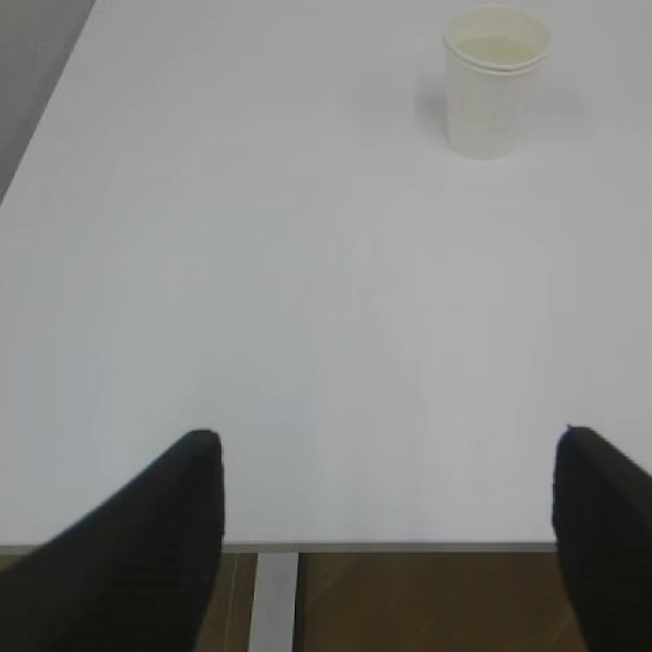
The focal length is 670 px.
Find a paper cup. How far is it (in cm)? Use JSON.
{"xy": [495, 44], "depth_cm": 49.3}
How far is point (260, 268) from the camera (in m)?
0.44
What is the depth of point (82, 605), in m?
0.07
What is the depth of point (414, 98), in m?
0.54
